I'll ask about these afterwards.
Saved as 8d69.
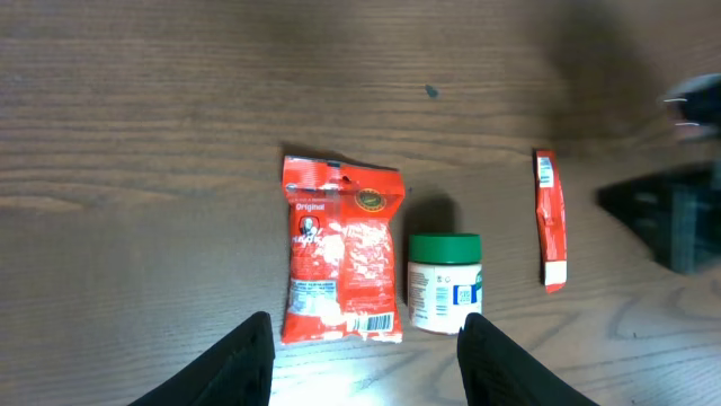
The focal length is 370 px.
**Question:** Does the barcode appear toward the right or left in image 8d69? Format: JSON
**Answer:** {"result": "right"}

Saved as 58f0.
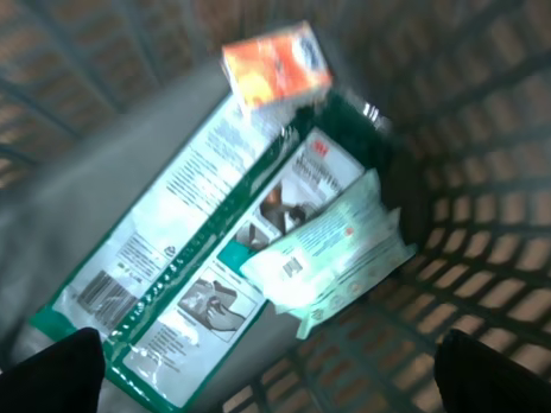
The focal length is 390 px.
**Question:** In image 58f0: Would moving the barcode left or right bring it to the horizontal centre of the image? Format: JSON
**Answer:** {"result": "right"}

